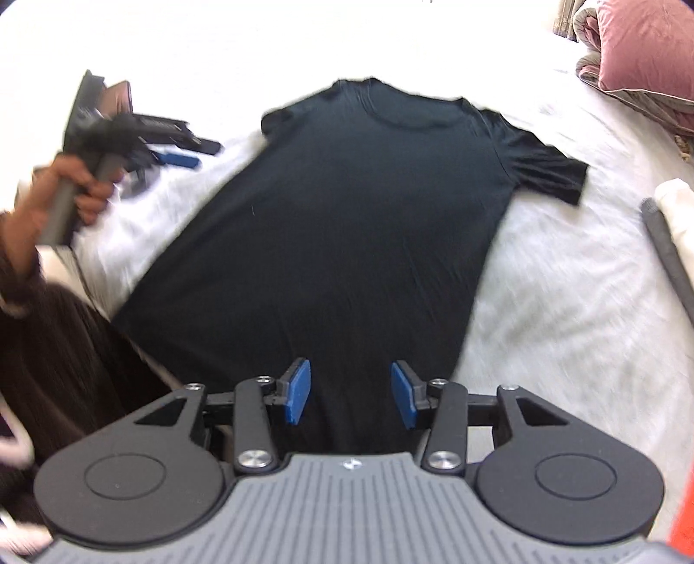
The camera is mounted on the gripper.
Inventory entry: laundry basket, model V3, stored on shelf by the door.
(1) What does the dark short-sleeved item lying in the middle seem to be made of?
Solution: Soft fabric
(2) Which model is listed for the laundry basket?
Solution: V3
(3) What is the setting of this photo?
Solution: It looks like a bed covered with a pale sheet, with a pink cushion in the corner.
(4) So how far away from us is the bed at (542, 304) in this picture? I need it in inches. Leave out the unit.
Solution: 10.5
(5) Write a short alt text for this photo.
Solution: A gripper points toward a dark garment spread out flat, while a hand at the left holds a second gripper.
